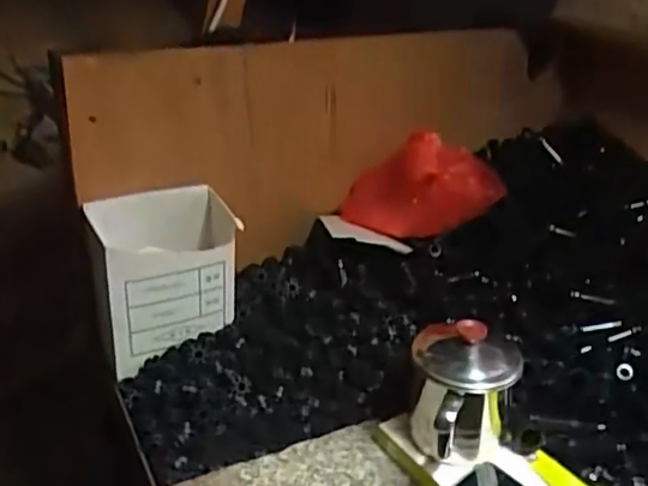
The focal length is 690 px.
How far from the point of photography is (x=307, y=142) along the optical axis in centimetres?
63.0

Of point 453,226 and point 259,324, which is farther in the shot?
point 453,226

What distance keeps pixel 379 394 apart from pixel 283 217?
21.0 cm

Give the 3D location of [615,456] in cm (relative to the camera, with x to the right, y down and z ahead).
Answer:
(22.5, 16.5, 52.5)

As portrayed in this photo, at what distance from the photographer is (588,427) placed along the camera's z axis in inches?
22.24

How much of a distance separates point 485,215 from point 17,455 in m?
0.814

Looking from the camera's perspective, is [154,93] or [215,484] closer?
[215,484]

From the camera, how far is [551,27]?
74.2cm

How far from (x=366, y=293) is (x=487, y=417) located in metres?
0.205

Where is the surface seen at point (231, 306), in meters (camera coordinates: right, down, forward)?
(-0.089, 0.061, 0.662)

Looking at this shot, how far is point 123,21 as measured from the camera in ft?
3.869

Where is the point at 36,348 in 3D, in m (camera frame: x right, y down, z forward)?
(-0.424, 0.156, 1.029)

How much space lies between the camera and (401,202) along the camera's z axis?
2.385 ft

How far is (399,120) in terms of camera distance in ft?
3.225

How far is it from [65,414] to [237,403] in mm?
550

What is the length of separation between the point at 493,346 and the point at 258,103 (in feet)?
0.932

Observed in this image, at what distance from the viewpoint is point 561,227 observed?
0.761 meters

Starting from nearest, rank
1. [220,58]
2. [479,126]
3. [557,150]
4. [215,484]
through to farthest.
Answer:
[215,484] → [220,58] → [557,150] → [479,126]

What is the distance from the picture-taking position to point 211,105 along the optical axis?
61.8 cm

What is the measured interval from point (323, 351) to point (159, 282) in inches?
6.40

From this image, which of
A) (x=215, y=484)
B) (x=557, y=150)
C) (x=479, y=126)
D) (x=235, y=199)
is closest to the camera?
(x=215, y=484)

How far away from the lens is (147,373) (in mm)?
634
